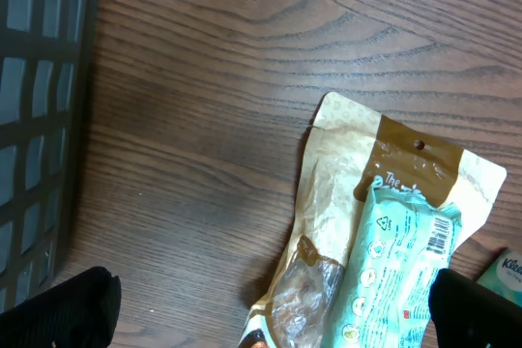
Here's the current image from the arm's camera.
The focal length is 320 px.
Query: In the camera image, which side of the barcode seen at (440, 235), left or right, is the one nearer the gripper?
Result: left
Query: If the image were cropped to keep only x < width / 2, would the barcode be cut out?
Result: yes
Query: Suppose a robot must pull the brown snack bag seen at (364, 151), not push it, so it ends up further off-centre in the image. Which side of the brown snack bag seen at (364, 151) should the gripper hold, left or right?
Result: right
